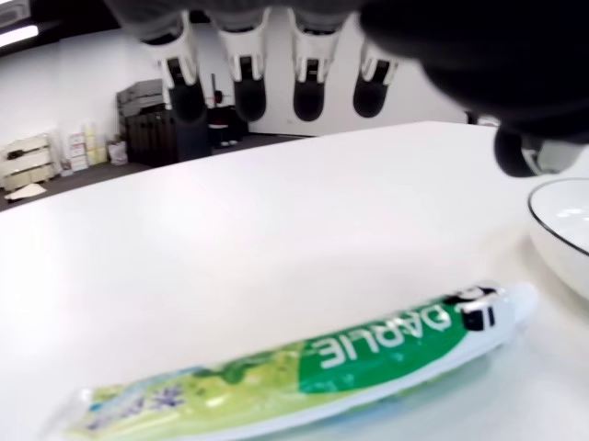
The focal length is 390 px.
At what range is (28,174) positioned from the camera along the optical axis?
13.108 feet

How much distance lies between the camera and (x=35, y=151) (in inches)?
159.82

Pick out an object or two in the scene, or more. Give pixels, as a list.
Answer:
- toothpaste [304, 367]

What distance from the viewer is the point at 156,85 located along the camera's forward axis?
419.5cm

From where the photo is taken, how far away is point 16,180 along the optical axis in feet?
12.712

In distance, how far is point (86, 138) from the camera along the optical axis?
4.619 metres

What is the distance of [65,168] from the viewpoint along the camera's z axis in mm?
4546

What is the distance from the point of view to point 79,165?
15.315ft
